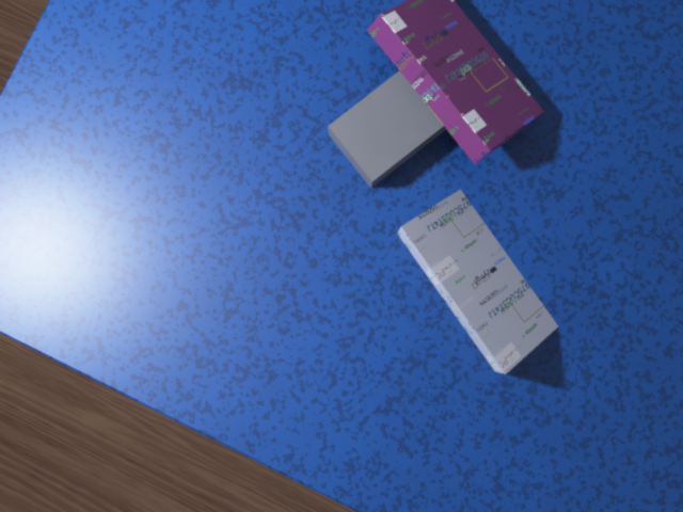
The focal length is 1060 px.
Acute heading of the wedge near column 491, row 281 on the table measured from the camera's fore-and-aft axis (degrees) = 36
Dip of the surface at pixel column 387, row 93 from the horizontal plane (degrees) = 0
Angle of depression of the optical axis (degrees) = 86
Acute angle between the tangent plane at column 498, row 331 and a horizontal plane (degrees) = 42
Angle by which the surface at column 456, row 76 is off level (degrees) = 35
